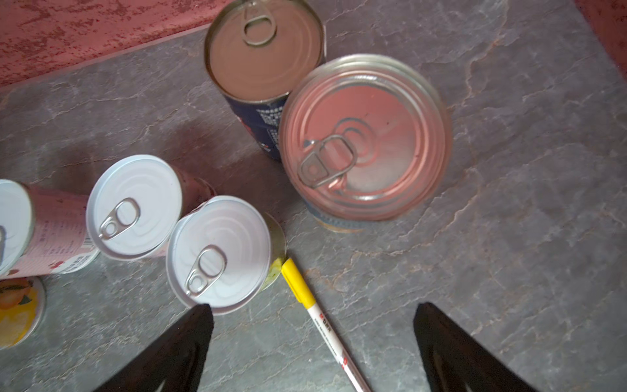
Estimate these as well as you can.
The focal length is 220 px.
1. How far does the blue-labelled can at [264, 41] sit to either side of the jaws? Answer in cm. Roughly is fine.
left 3 centimetres
2. Per the end effector's camera, does it need to go up or down to point at the blue-labelled can at [264, 41]?
up
3. Is the pen to the gripper's left or to its right?
left
